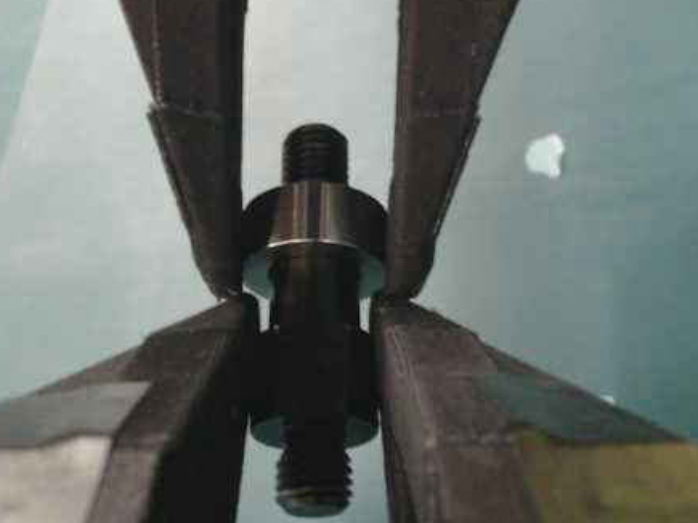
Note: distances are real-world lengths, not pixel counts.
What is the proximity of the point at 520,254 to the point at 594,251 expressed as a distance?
0.02m

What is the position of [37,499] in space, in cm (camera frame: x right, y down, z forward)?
(-2.1, 1.6, 7.0)

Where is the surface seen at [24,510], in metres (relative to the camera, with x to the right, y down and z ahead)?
(-0.022, 0.017, 0.069)

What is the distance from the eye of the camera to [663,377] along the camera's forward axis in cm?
24.1

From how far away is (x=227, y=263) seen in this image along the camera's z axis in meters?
0.17

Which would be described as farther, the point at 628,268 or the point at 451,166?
the point at 628,268

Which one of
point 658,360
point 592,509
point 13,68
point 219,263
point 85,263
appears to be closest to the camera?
point 592,509

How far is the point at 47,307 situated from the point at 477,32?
0.595ft

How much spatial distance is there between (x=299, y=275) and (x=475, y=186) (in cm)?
13.5

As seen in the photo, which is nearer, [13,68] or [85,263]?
[85,263]

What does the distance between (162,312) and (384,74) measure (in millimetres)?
104

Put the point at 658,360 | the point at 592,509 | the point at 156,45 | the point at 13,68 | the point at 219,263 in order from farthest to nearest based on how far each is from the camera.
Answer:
1. the point at 13,68
2. the point at 658,360
3. the point at 219,263
4. the point at 156,45
5. the point at 592,509

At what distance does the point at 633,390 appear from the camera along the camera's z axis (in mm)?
240

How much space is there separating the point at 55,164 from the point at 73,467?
0.26 metres

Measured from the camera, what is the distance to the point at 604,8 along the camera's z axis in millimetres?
325

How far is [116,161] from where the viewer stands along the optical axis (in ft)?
1.04

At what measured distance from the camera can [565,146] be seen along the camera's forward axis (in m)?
0.29

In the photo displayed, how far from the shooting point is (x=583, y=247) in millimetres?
268

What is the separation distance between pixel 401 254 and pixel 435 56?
0.121ft

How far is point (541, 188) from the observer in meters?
0.28

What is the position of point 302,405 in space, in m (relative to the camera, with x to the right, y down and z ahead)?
(-0.007, 0.021, 0.152)

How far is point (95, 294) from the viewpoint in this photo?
0.28 metres

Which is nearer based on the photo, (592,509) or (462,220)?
(592,509)
